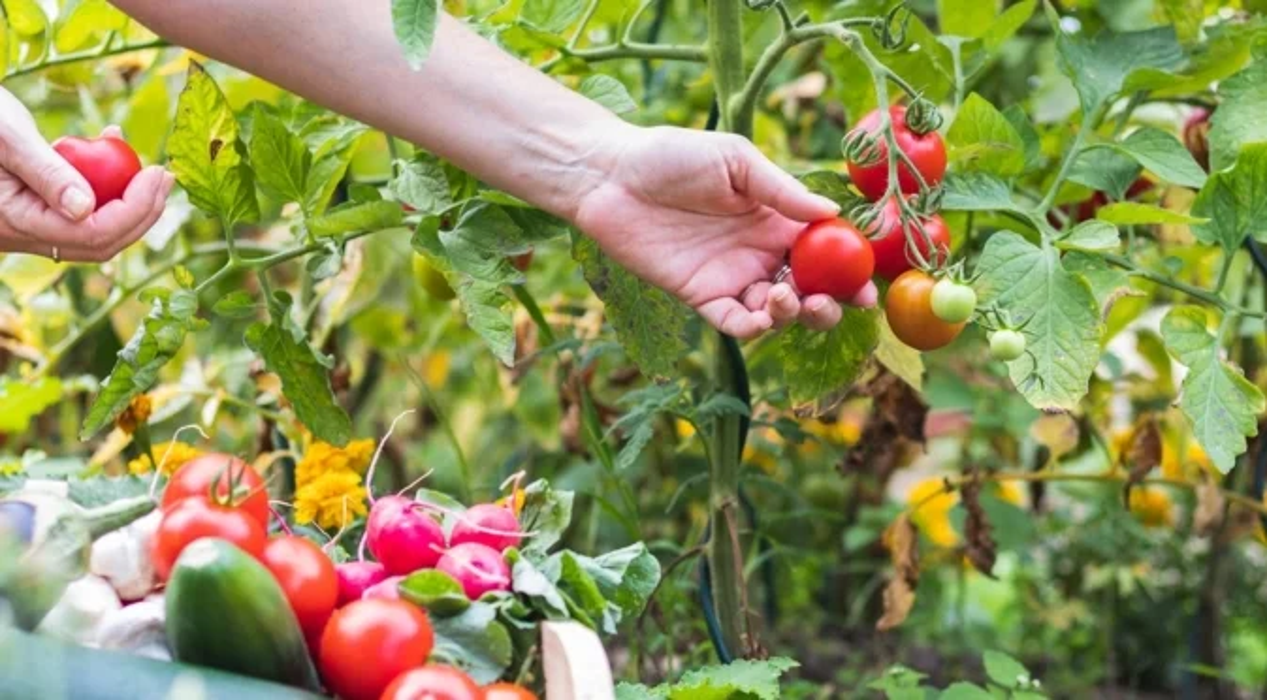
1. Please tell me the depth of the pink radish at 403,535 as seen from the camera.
1.22 metres.
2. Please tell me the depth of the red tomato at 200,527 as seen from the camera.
1.13 metres.
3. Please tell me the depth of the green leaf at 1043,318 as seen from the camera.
1.40 metres.
